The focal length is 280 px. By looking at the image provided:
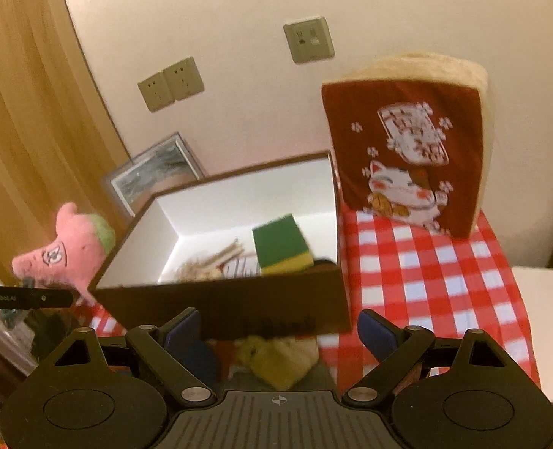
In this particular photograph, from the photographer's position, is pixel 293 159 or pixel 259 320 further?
pixel 293 159

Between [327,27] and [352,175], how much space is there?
313 mm

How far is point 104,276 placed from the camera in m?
0.361

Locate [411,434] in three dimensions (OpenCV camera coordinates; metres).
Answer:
(0.026, 0.040, 0.039)

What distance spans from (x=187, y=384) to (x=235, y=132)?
63.8cm

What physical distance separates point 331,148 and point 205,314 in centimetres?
46.1

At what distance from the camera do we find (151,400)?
49 millimetres

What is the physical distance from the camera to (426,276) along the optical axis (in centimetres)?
32.7

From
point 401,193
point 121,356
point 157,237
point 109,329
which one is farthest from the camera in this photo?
point 157,237

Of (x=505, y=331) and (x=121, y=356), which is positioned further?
(x=505, y=331)

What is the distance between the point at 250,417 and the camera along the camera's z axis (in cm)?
4.8

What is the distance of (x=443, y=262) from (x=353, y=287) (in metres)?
0.130

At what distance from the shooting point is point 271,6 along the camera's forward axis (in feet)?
1.457

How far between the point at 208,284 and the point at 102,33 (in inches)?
28.28

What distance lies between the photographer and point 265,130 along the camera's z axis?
0.624 meters

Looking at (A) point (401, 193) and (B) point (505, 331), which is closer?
(B) point (505, 331)

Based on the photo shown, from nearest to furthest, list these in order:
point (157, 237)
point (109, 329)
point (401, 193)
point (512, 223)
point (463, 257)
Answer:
point (463, 257) → point (401, 193) → point (109, 329) → point (157, 237) → point (512, 223)

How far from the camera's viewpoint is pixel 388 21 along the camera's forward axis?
0.415 meters

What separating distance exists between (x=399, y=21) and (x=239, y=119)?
41.4 centimetres

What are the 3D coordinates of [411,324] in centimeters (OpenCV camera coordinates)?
(15.5, 11.3, 28.4)

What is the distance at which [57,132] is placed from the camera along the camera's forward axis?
1.609 ft

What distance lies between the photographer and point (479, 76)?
10.19 inches

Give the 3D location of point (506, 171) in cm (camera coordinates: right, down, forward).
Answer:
(57.3, -14.6, 52.9)
